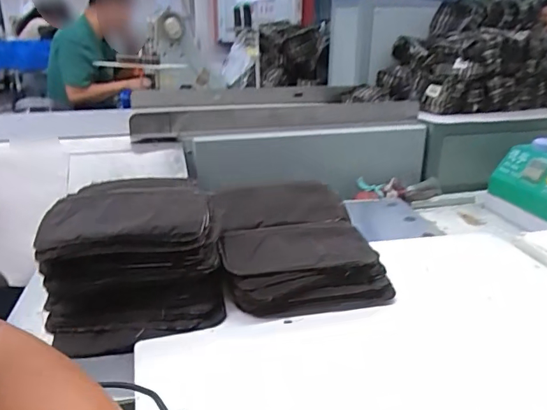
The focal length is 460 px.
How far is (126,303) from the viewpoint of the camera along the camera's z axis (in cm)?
52.8

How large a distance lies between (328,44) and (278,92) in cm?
56.4

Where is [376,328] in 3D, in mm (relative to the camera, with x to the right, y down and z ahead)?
(122, 147, 547)

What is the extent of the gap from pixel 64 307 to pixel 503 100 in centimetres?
141.0

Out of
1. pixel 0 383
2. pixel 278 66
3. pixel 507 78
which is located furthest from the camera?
pixel 278 66

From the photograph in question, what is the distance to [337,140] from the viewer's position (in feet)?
3.991

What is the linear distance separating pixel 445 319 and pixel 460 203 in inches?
29.97

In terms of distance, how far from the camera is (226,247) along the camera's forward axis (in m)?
0.585

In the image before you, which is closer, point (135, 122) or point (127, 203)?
point (127, 203)

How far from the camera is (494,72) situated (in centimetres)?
141.2

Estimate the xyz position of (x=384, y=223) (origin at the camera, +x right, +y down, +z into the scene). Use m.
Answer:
(0.216, 0.037, 0.893)

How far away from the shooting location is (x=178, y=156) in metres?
1.136

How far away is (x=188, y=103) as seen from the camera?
4.919ft

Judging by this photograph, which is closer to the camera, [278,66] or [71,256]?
[71,256]

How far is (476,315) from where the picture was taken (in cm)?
57.5

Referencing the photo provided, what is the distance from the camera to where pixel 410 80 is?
156.0cm

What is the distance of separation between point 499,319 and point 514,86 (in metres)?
1.133

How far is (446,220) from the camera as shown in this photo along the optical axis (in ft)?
3.892

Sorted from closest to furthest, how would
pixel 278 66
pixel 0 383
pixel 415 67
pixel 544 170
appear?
pixel 0 383, pixel 544 170, pixel 415 67, pixel 278 66

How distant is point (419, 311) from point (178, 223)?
0.315m

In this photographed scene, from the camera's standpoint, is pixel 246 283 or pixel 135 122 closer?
pixel 246 283

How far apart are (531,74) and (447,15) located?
0.447 m

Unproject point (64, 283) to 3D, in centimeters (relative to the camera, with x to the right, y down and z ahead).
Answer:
(-23.7, 8.9, 52.0)
